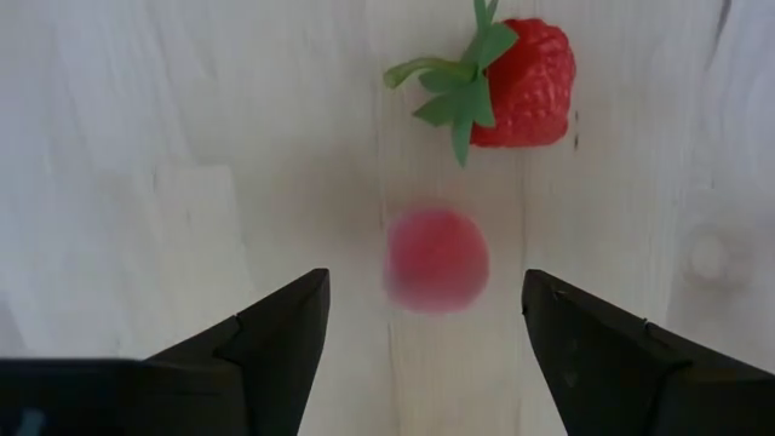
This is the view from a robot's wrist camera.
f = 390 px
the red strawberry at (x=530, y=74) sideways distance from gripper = right by 2 centimeters
